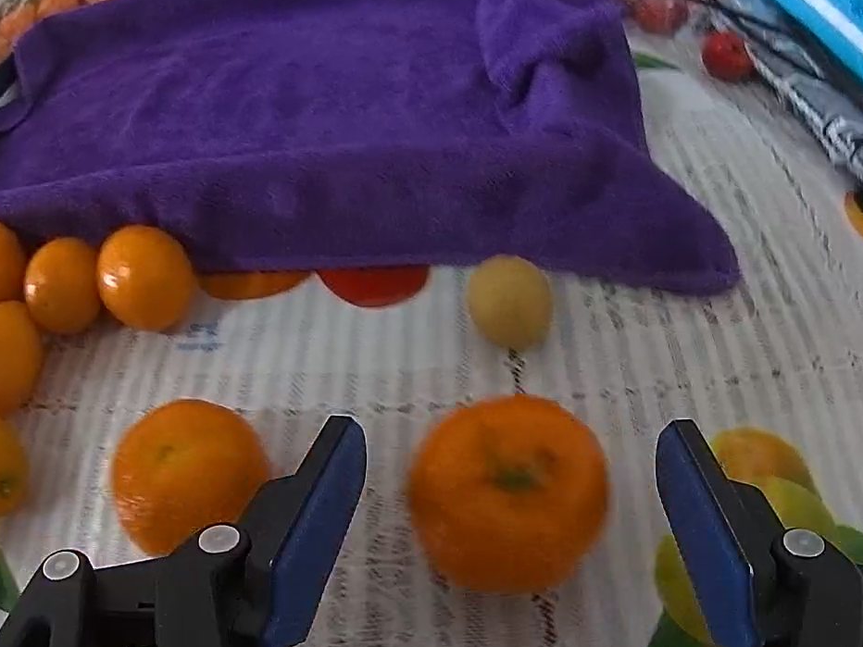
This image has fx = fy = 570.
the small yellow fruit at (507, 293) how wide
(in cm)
I'd say 2.3 centimeters.
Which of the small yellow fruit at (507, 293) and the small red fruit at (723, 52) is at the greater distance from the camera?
The small red fruit, it's more distant.
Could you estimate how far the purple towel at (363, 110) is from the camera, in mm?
232 millimeters, roughly.
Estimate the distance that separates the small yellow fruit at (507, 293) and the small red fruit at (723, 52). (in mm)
I get 200 millimeters.
